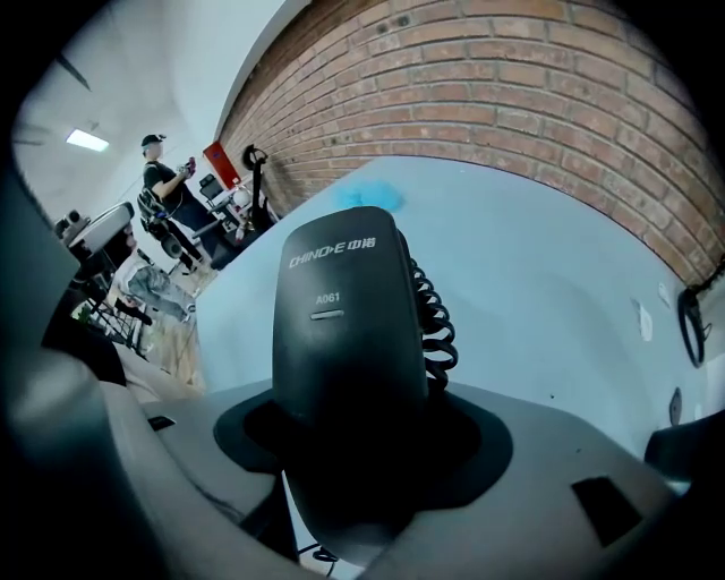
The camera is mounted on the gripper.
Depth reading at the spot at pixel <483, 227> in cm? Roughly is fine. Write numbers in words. Twenty-four centimetres
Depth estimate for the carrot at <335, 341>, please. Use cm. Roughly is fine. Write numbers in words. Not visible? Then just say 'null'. null
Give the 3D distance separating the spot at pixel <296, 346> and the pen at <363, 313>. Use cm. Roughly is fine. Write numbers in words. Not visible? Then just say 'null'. null
